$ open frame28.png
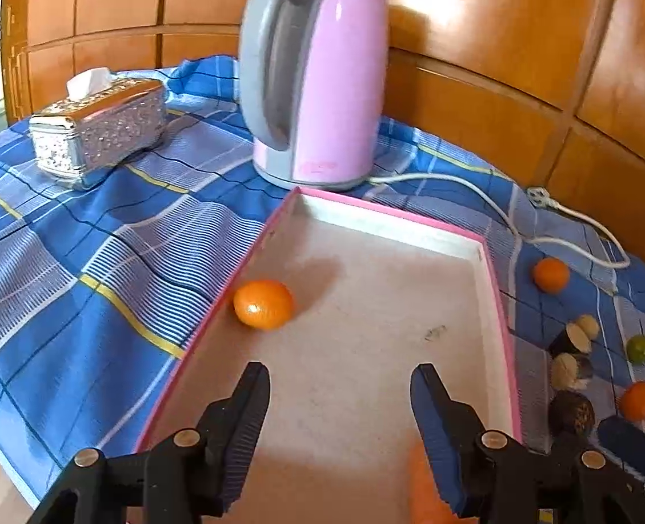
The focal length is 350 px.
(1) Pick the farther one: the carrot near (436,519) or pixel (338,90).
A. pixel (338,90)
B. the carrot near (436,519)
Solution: A.
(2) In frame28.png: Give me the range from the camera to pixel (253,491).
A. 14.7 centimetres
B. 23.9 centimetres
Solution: A.
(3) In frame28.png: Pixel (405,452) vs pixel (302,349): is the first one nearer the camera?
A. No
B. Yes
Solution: B.
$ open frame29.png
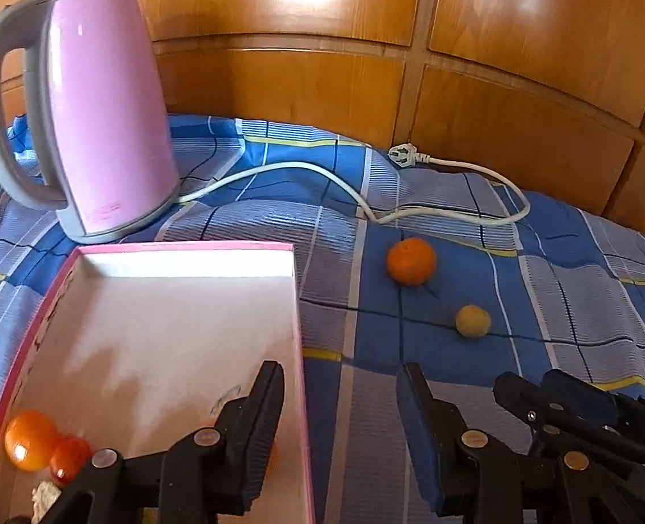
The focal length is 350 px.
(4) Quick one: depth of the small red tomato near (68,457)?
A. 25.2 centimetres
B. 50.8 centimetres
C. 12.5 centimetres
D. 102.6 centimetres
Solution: C.
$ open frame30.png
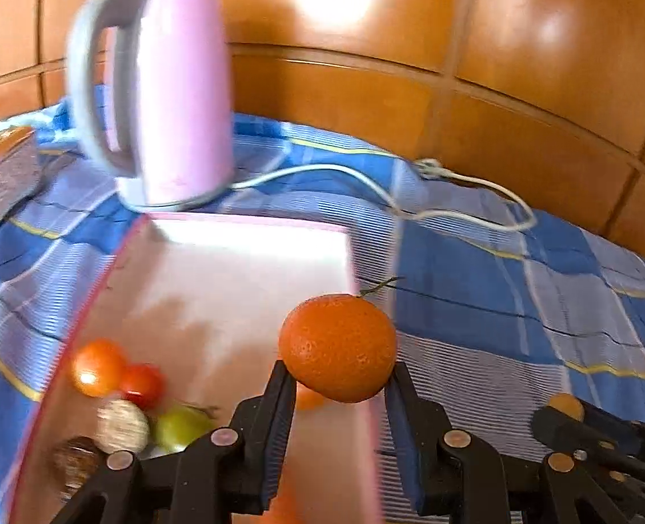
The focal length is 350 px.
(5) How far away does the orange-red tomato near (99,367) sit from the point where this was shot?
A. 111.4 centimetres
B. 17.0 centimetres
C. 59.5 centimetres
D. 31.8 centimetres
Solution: B.
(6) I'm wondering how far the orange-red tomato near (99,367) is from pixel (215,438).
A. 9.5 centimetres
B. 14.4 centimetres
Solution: B.
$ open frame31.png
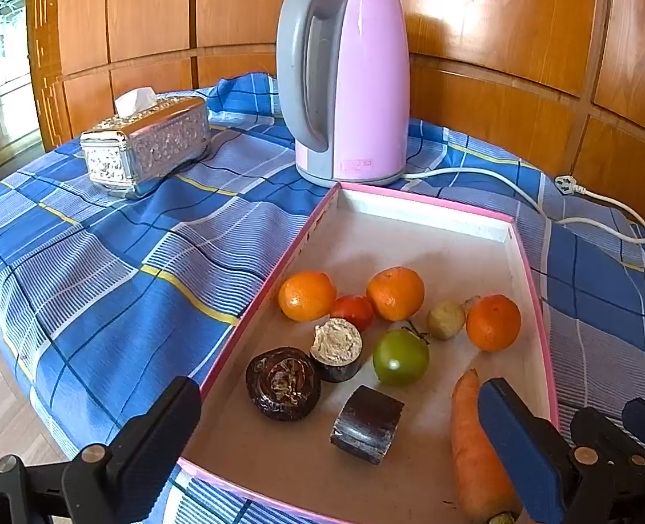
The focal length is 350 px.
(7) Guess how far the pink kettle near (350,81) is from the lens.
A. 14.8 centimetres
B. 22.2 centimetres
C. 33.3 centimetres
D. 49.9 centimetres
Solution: C.
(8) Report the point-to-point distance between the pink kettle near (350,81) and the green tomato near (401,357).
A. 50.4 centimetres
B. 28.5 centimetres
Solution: B.
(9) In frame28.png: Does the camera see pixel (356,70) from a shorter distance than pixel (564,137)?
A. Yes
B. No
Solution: A.
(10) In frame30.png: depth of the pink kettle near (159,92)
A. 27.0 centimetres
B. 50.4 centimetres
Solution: A.
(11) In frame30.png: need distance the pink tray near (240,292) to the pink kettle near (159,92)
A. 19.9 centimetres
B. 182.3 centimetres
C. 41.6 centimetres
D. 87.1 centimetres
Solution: A.
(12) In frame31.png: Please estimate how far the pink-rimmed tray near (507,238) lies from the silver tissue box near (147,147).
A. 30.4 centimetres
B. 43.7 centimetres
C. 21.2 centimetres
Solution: B.
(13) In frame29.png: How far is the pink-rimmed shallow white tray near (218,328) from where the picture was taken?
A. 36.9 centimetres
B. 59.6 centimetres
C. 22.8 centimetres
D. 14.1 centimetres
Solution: C.
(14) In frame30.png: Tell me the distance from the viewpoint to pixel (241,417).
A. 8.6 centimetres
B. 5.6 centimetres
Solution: A.
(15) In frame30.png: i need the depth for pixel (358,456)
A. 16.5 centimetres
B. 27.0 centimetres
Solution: A.
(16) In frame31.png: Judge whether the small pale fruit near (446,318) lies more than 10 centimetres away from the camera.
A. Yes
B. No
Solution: A.
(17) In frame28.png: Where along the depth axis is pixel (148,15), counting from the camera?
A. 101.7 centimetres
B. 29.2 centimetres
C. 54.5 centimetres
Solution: C.
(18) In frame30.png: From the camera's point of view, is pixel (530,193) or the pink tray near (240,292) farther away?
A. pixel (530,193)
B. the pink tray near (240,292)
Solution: A.
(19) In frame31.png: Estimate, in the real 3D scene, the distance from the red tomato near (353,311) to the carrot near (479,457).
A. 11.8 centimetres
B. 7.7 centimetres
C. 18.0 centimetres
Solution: A.
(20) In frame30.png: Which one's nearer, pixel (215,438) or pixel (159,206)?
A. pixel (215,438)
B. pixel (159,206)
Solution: A.
